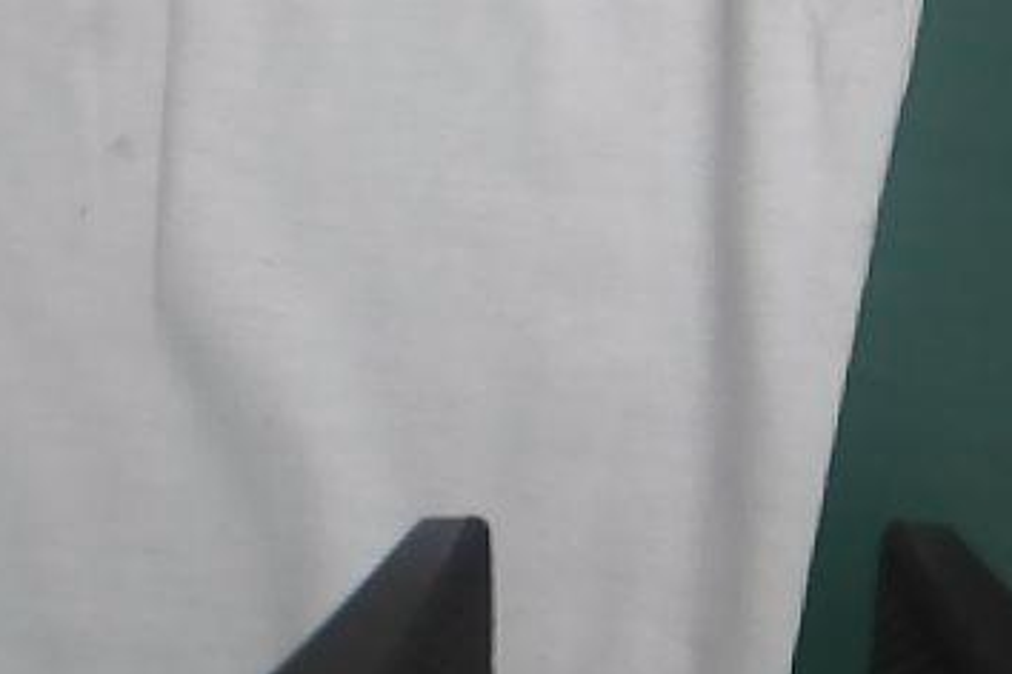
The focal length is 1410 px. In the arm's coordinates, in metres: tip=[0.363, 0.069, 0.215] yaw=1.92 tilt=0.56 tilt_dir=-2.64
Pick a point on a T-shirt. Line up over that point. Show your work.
T-shirt: pixel (330, 61)
Spot straight below the gripper: (734, 573)
Gap right in the picture ≈ -0.079 m
Gap up in the picture ≈ 0.095 m
Picture right, in the arm's axes = (cos(yaw), sin(yaw)) = (cos(1.92), sin(1.92)) = (-0.342, 0.940)
Picture up, in the arm's axes = (-sin(yaw), cos(yaw)) = (-0.940, -0.342)
Move = gap right × picture right + gap up × picture up = -0.079 × (-0.342, 0.940) + 0.095 × (-0.940, -0.342) = (-0.062, -0.107) m
New position = tip + move = (0.363, 0.069) + (-0.062, -0.107) = (0.301, -0.038) m
Distance to move = √((-0.062)² + (-0.107)²) = 0.124 m
Already lined up (within 0.02 m)? 0.124 ≥ 0.02, so no
